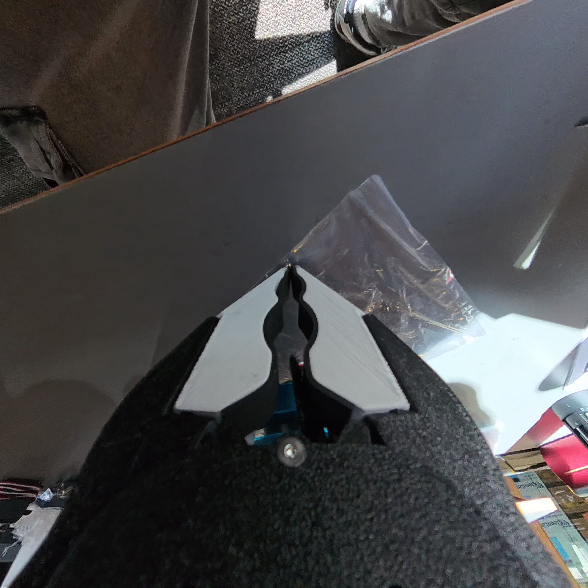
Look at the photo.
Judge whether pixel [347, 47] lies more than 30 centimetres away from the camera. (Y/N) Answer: Y
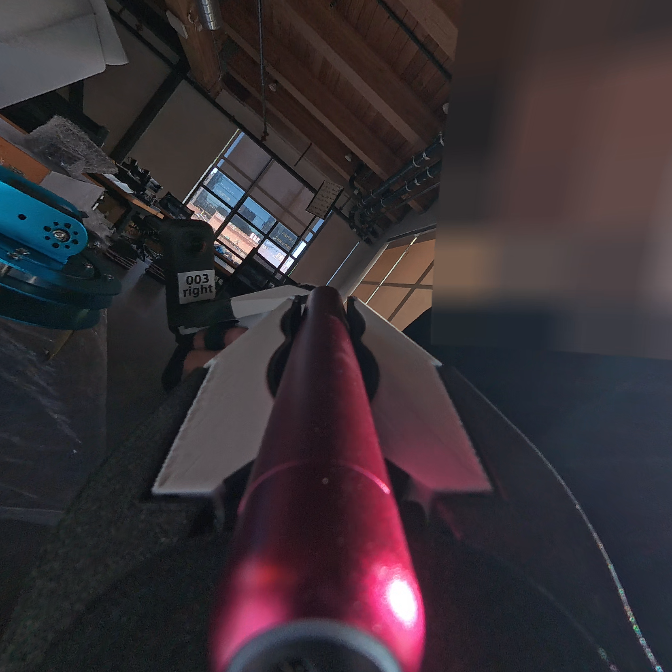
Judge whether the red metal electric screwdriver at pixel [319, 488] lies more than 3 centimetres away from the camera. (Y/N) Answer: Y
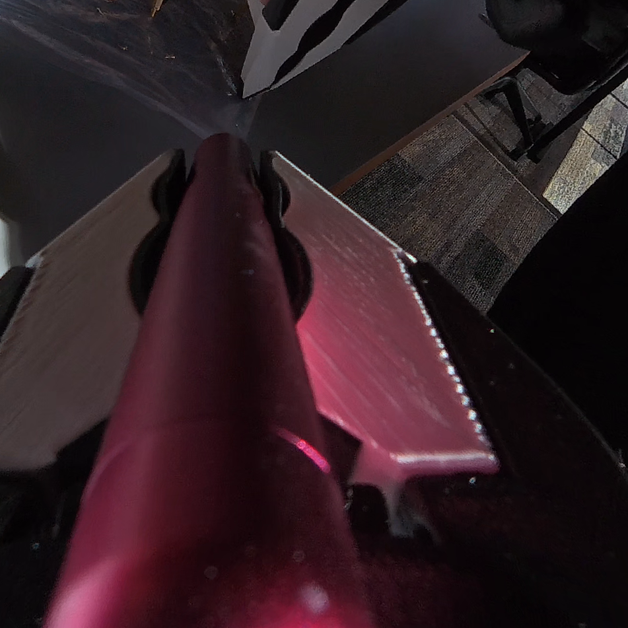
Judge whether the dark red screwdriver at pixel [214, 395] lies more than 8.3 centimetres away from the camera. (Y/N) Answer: N
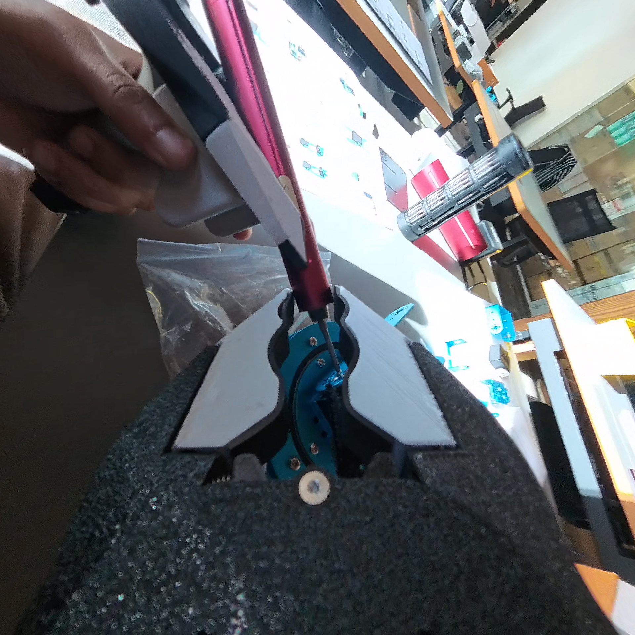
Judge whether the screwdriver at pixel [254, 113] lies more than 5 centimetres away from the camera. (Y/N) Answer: Y
